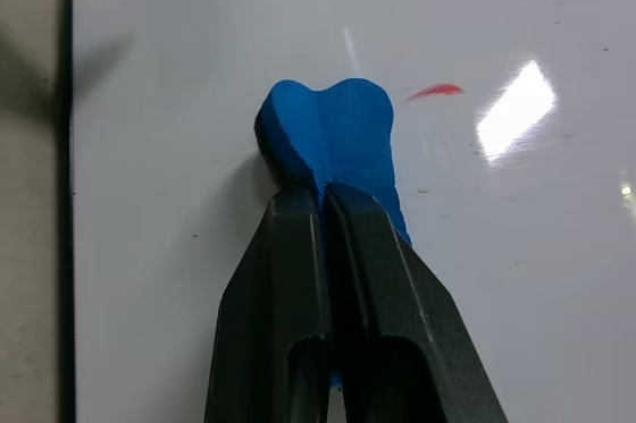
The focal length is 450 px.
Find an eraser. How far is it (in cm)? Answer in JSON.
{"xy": [333, 142], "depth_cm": 11.2}
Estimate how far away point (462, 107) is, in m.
0.13
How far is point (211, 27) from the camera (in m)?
0.16
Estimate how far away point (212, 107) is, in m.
0.14
